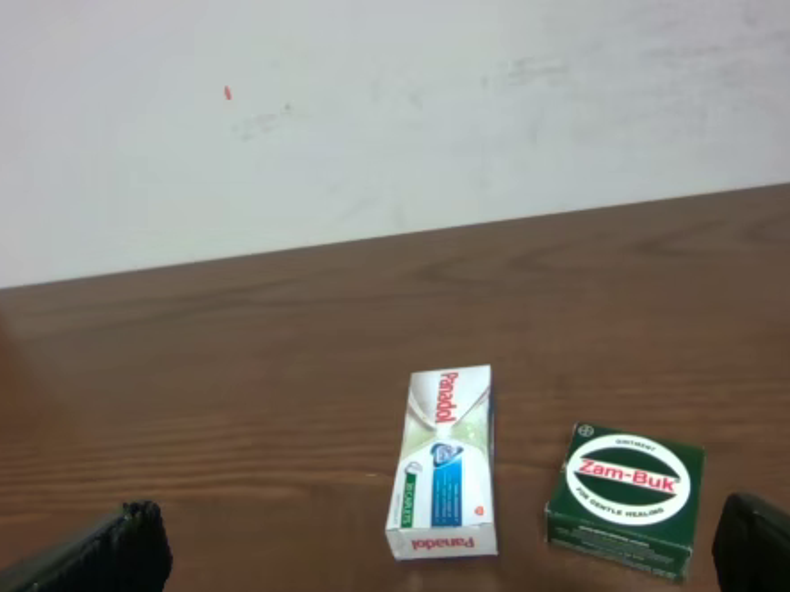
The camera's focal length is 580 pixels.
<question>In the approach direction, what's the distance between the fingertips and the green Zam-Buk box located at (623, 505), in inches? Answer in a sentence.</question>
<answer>Looking down the gripper's axis, the fingertips are behind the green Zam-Buk box located at (623, 505) by 5.0 inches.</answer>
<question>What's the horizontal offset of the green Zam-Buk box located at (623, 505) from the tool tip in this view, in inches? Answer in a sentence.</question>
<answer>The TCP must translate sideways to align with the green Zam-Buk box located at (623, 505), by 3.5 inches to the right.</answer>
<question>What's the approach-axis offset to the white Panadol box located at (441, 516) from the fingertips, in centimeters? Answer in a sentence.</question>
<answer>The forward offset of the white Panadol box located at (441, 516) from the gripper's fingertips along the tool axis is 13.1 centimeters.</answer>
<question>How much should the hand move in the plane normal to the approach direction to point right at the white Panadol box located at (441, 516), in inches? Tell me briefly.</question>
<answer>Shift 0.3 inches to the right and 5.0 inches down.</answer>
